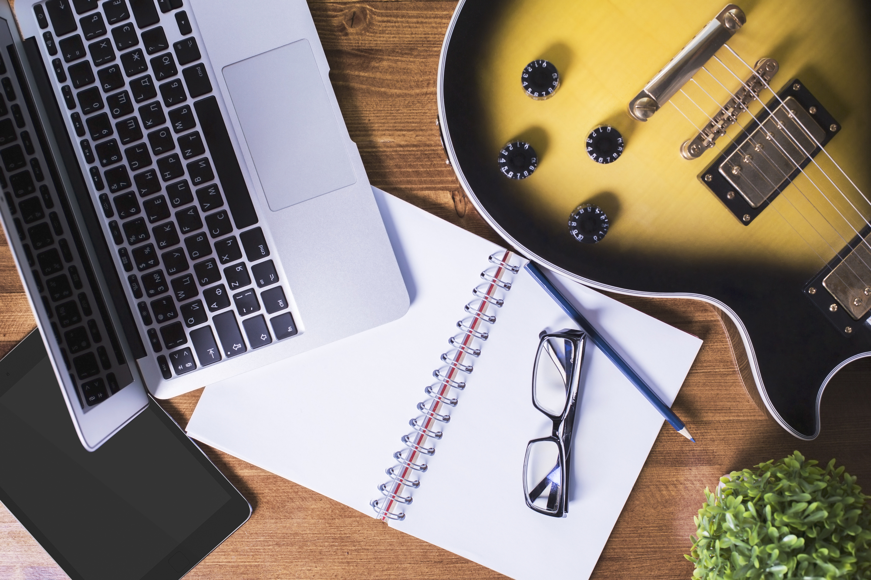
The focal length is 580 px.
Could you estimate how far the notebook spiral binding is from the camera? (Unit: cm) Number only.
42.2
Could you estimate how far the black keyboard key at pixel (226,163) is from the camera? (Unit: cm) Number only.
37.9
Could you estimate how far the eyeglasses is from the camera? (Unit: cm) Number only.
41.8
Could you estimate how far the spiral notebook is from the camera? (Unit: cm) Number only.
42.6
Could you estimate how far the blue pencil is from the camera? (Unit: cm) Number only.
41.6
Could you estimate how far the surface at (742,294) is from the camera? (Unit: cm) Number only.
38.5
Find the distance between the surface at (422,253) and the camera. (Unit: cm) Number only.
42.2
